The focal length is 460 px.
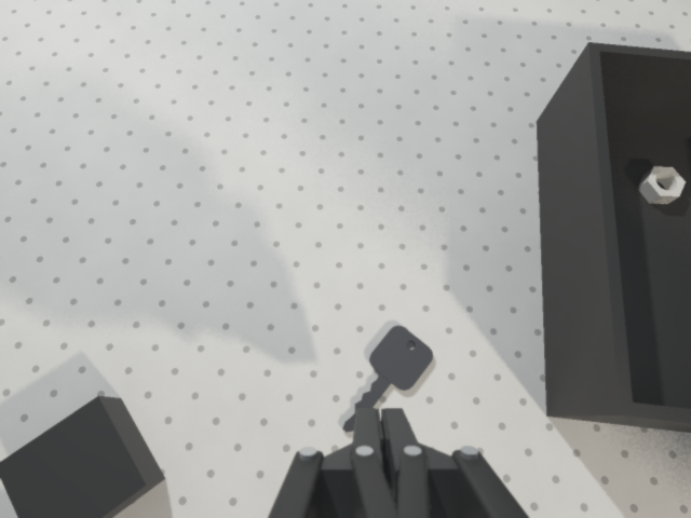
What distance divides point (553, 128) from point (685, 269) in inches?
3.59

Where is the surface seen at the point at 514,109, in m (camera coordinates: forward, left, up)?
(0.252, -0.092, 0.082)

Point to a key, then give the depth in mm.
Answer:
[393,367], 202 mm

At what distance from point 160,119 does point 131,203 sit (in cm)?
5.1

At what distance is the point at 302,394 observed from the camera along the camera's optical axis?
201 millimetres

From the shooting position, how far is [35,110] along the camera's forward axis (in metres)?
0.248

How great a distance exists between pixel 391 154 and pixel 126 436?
6.96 inches

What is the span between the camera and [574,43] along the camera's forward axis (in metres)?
0.268

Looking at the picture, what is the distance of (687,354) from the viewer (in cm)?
20.6

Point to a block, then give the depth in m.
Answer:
[82, 465], 0.172 m

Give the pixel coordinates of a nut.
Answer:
[664,178]

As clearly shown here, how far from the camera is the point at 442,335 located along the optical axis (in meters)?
0.210

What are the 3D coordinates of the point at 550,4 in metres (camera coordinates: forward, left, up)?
(0.277, -0.123, 0.153)

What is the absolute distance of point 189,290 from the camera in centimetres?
21.6

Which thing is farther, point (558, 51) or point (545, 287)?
point (558, 51)

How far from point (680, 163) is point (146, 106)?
0.284 meters

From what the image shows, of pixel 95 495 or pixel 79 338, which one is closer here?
pixel 95 495

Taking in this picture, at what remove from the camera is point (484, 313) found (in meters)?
0.214

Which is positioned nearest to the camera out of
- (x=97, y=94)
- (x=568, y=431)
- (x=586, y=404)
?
(x=586, y=404)

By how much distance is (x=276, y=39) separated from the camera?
0.266 m
